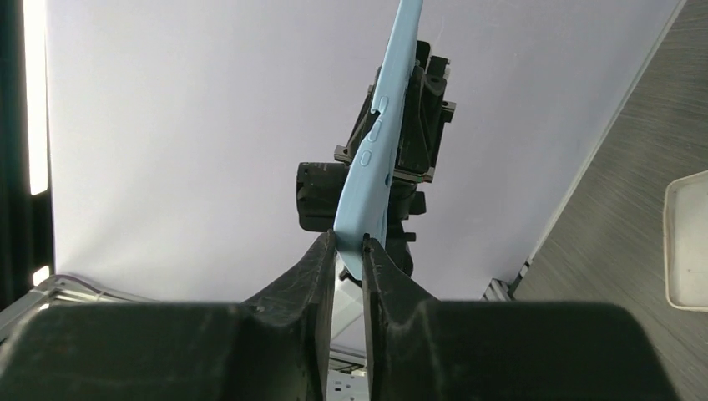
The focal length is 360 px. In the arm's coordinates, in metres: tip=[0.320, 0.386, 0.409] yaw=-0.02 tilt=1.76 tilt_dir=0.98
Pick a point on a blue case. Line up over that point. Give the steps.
Blue case: at (377, 159)
Going straight down, the gripper lands at: (348, 242)
Gap right in the picture ≈ 0.034 m
Gap up in the picture ≈ 0.018 m
Picture right, in the arm's axes = (cos(yaw), sin(yaw)) = (cos(-0.02), sin(-0.02)) = (1.000, -0.020)
Picture up, in the arm's axes = (-sin(yaw), cos(yaw)) = (0.020, 1.000)
Move = gap right × picture right + gap up × picture up = 0.034 × (1.000, -0.020) + 0.018 × (0.020, 1.000) = (0.034, 0.017) m
Goal = tip + move = (0.320, 0.386) + (0.034, 0.017) = (0.354, 0.403) m
Length of the move = √(0.034² + 0.017²) = 0.038 m
Already lined up (within 0.02 m)? 0.038 ≥ 0.02, so no
